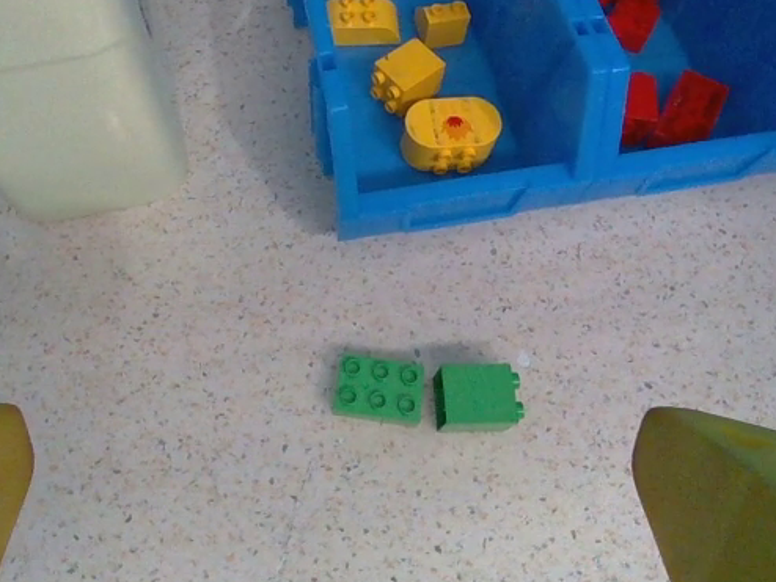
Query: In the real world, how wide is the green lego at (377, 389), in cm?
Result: 3.2 centimetres
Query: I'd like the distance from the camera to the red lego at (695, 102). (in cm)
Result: 41.6 centimetres
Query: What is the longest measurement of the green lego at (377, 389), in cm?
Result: 4.7 centimetres
